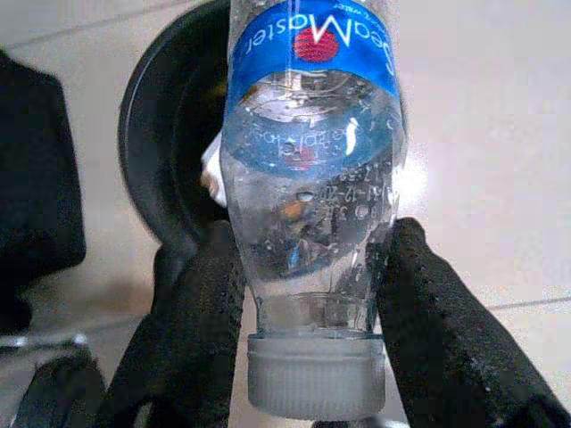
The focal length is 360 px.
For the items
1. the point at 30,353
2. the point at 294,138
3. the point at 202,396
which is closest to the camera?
the point at 202,396

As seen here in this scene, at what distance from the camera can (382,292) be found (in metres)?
0.09

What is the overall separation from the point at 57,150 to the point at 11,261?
0.17m

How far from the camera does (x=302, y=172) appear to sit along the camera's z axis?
8.9 centimetres

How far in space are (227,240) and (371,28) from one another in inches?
2.76

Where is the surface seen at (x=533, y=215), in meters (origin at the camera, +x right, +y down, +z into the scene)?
(0.342, 0.007, 0.497)

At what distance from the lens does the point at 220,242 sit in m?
0.09

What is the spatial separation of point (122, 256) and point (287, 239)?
0.56 m

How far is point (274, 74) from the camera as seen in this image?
93 millimetres

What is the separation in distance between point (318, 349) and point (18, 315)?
63.7cm

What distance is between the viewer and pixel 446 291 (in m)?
0.07

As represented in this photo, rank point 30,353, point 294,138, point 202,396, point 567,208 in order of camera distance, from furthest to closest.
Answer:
point 567,208
point 30,353
point 294,138
point 202,396

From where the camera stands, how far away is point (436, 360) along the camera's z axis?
6.4 cm

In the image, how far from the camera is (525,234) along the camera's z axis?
1.635 feet

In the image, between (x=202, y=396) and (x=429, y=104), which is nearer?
(x=202, y=396)

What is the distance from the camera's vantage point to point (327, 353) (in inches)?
2.92

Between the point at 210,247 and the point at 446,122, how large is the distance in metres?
0.51

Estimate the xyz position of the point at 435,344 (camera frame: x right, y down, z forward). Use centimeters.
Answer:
(2.7, 2.4, 6.4)

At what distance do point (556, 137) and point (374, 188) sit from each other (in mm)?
539

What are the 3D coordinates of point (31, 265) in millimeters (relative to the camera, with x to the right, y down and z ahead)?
(-363, 79, 513)

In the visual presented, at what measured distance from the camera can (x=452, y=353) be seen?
0.06 m

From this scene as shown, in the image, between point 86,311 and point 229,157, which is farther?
point 86,311

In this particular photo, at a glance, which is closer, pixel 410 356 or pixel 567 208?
pixel 410 356
